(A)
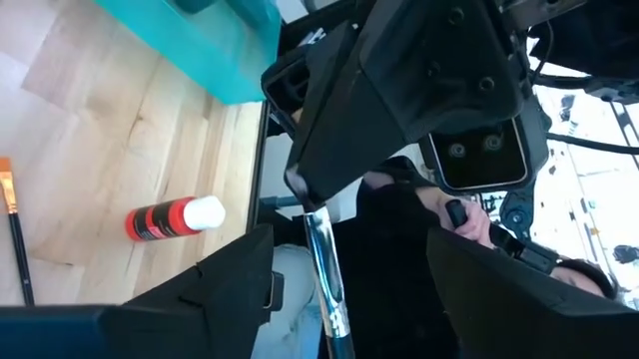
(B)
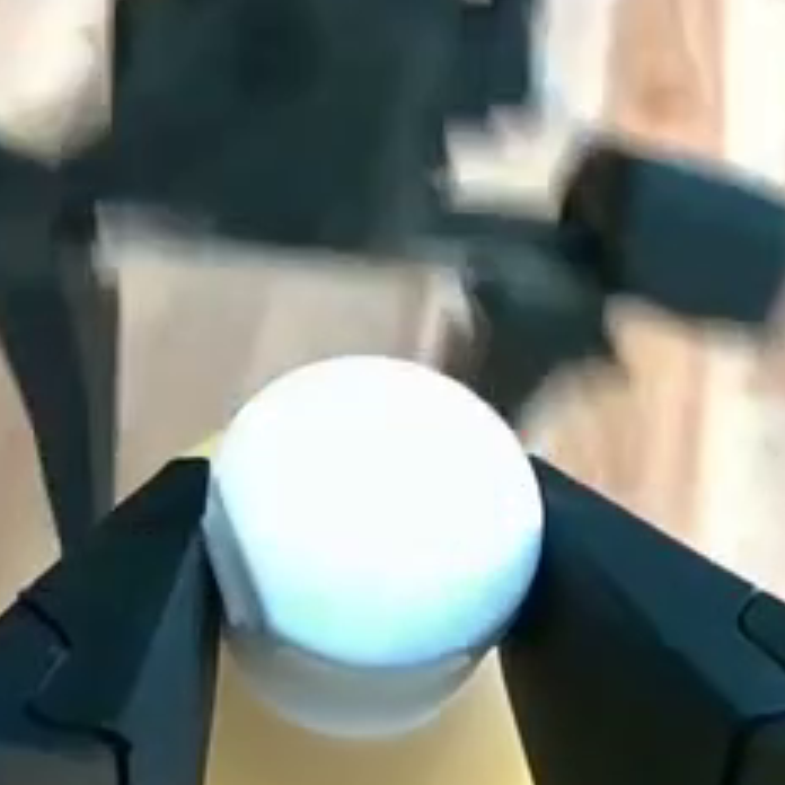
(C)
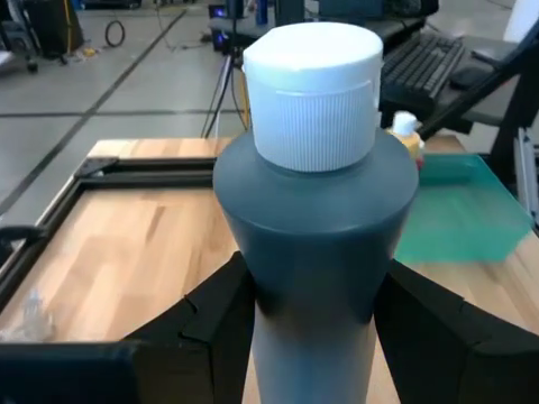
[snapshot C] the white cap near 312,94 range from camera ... 2.4 in
